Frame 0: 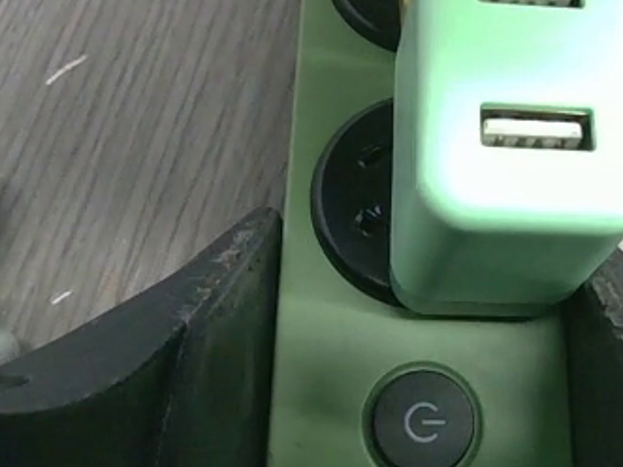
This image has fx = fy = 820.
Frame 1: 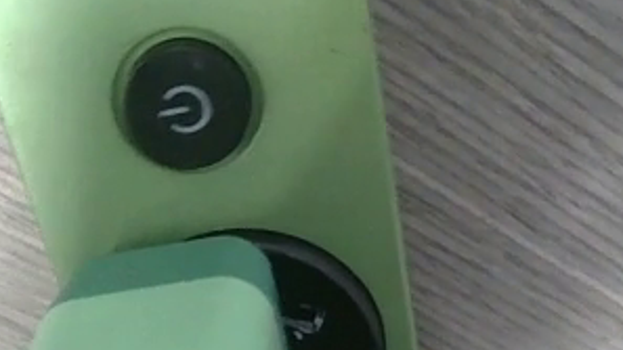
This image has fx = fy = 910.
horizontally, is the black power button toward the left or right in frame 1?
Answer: Left.
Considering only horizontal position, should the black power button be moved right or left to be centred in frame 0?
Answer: Left.
